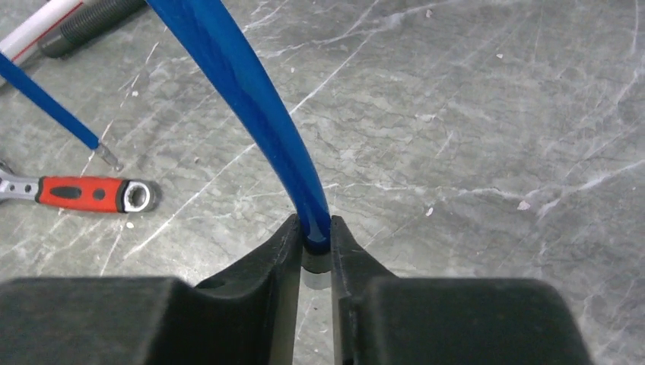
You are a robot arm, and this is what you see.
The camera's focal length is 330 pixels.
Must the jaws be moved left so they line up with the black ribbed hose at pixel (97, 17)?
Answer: Yes.
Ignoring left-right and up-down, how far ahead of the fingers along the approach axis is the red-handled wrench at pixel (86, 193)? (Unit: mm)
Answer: The red-handled wrench at pixel (86, 193) is 120mm ahead.
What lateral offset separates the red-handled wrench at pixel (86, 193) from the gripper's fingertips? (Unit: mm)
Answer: It comes to 239mm to the left.
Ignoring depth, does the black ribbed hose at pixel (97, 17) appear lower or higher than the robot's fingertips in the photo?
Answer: The black ribbed hose at pixel (97, 17) is higher in the photo.
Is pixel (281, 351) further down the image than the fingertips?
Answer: Yes.
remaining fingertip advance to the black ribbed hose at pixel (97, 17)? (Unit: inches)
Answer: The black ribbed hose at pixel (97, 17) is 11.4in ahead.
